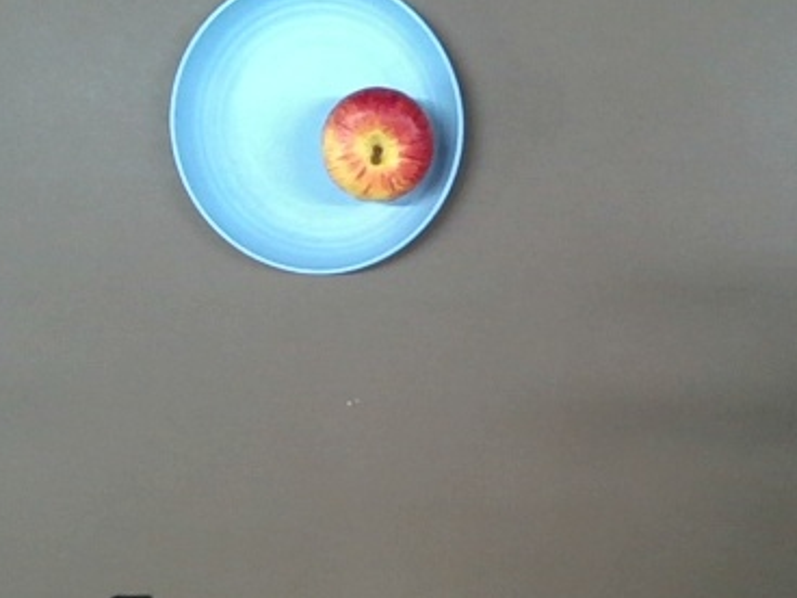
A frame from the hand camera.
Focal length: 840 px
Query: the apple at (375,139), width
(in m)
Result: My estimate is 0.069 m.
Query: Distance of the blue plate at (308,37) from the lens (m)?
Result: Estimated at 0.570 m.
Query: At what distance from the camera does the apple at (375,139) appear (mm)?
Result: That's 521 mm.
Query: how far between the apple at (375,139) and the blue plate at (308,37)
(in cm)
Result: My estimate is 10.7 cm.
